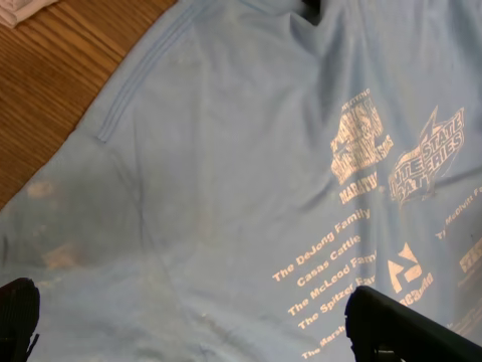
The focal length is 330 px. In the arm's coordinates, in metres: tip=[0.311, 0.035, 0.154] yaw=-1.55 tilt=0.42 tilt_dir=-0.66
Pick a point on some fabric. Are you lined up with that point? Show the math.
Fabric: at (277, 172)
Going straight down, the gripper lands at: (135, 197)
Error right in the picture ≈ 0.120 m
Error up in the picture ≈ 0.019 m
Picture right, in the arm's axes = (cos(yaw), sin(yaw)) = (cos(-1.55), sin(-1.55)) = (0.021, -1.000)
Picture up, in the arm's axes = (-sin(yaw), cos(yaw)) = (1.000, 0.021)
Move = error right × picture right + error up × picture up = 0.120 × (0.021, -1.000) + 0.019 × (1.000, 0.021) = (0.022, -0.120) m
Goal = tip + move = (0.311, 0.035) + (0.022, -0.120) = (0.333, -0.085) m
Distance to move = √(0.022² + (-0.120)²) = 0.122 m
Lined up (within 0.02 m)? 0.122 ≥ 0.02, so no
